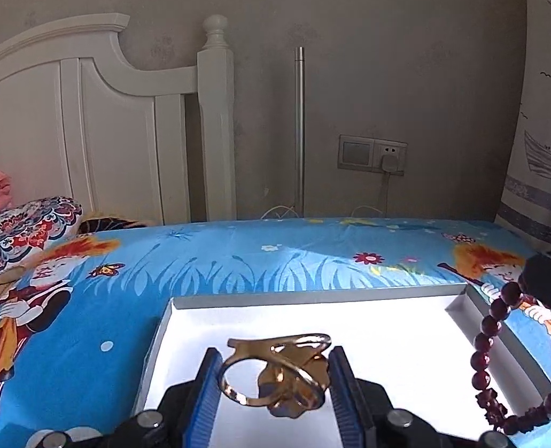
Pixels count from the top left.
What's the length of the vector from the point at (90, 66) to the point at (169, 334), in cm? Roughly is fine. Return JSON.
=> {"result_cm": 85}
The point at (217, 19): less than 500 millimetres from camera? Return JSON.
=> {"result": false}
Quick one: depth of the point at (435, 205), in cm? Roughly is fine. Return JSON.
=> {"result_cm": 83}
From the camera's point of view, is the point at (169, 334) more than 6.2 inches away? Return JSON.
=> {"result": true}
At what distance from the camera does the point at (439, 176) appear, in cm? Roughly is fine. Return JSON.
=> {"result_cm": 81}
